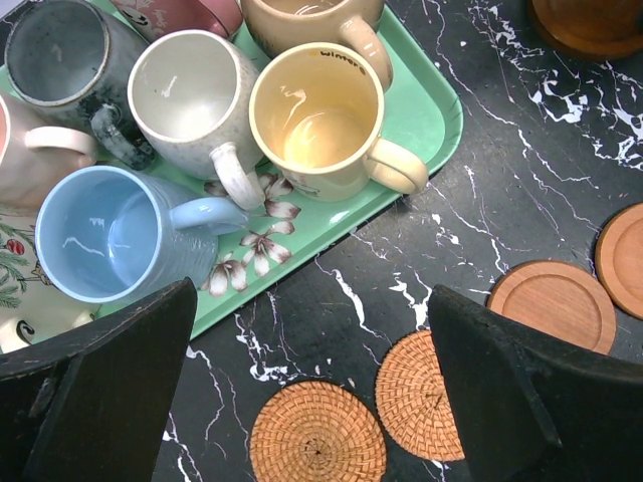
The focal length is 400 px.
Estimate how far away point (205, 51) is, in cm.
26.7
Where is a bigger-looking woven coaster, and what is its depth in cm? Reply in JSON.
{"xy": [315, 434], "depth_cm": 30.8}
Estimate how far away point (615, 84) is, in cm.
30.2
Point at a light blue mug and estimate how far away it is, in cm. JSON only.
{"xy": [122, 233], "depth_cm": 33.4}
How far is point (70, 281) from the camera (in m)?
0.26
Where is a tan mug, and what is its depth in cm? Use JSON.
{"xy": [317, 95], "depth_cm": 28.7}
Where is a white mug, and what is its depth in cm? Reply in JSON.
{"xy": [191, 84], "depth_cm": 29.2}
